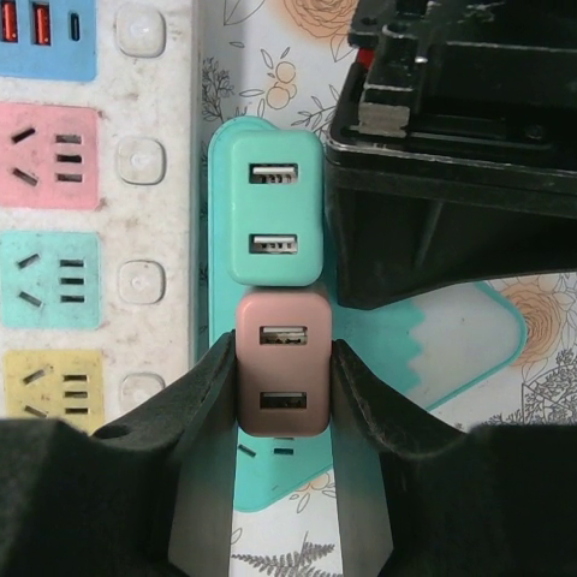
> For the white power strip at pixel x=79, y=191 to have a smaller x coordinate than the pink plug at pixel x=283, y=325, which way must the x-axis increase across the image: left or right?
right
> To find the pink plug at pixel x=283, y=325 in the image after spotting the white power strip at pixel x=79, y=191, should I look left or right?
right
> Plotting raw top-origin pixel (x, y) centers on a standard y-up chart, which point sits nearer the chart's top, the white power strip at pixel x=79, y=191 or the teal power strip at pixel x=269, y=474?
the teal power strip
